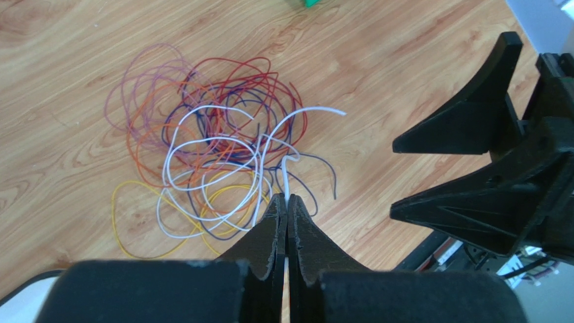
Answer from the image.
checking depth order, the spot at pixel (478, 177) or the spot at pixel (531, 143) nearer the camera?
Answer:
Looks like the spot at pixel (531, 143).
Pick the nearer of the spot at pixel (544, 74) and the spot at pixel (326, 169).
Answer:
The spot at pixel (544, 74) is the nearer one.
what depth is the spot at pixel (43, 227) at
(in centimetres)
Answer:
The spot at pixel (43, 227) sits about 36.4 centimetres away.
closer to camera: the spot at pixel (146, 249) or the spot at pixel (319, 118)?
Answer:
Going with the spot at pixel (146, 249).
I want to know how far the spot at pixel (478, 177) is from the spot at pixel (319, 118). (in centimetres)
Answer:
Best guess: 28.4 centimetres.
